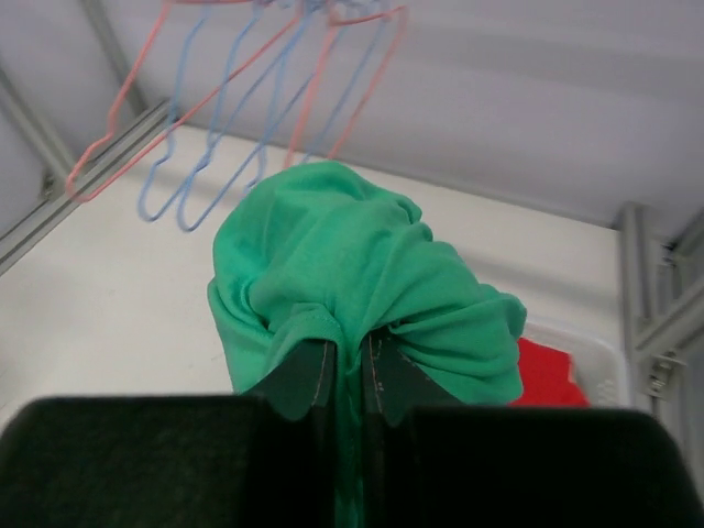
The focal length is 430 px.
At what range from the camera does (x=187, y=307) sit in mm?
693

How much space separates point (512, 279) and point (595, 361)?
21.4cm

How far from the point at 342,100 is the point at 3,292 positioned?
687 millimetres

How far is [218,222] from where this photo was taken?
0.807 meters

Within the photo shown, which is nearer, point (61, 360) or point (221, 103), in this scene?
point (61, 360)

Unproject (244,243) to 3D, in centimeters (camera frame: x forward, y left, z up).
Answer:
(15.3, 3.9, 0.9)

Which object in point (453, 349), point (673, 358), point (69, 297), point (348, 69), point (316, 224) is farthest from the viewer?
point (348, 69)

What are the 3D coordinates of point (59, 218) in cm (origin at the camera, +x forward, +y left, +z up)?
(81.9, 56.6, 9.9)

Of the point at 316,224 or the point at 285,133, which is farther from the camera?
the point at 285,133

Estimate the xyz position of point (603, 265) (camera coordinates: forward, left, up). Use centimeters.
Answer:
(73.1, -42.9, 0.7)

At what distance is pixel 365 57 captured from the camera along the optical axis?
747 mm

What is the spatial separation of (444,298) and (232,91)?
0.936 meters

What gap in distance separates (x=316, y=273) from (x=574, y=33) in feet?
2.205

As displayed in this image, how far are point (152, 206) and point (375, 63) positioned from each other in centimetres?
50.4

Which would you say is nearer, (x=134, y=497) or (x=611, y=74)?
(x=134, y=497)

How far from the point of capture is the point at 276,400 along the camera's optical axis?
0.074 metres

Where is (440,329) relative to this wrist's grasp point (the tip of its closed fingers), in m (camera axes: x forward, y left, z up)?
(-0.035, -0.025, 0.002)

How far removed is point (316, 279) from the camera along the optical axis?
0.388ft

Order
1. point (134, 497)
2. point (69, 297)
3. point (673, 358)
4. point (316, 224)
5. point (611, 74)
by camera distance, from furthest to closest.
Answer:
point (69, 297)
point (611, 74)
point (673, 358)
point (316, 224)
point (134, 497)

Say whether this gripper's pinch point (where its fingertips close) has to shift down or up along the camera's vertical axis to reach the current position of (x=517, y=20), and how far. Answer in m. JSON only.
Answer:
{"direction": "up", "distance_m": 0.380}

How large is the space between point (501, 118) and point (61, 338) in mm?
805

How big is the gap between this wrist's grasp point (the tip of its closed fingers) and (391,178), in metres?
0.764

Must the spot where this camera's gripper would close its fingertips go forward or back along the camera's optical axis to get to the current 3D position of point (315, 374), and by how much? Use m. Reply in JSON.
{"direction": "back", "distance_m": 0.060}

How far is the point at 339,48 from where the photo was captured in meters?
0.755

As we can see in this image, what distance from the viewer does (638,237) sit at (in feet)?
2.385

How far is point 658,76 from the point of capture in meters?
0.603

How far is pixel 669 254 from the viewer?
0.746 m
